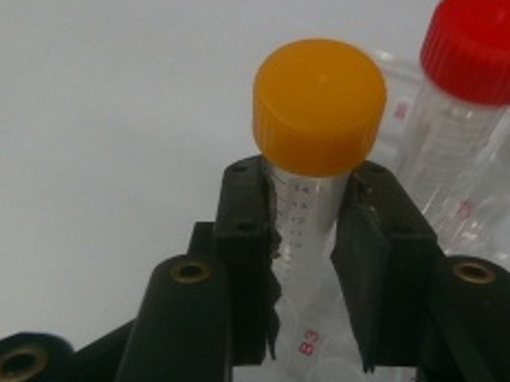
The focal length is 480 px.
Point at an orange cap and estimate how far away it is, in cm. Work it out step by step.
Location: (319, 91)
Edge pixels: (319, 40), (319, 176)
Span in the image = 176 - 40 = 136 px
Actual span ≈ 1.8 cm
Depth = focal length * actual span / span in the image = 480 * 1.8 / 136 = 6.4 cm
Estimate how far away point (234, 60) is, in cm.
24.9
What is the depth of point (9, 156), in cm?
21.8
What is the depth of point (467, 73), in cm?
7.9
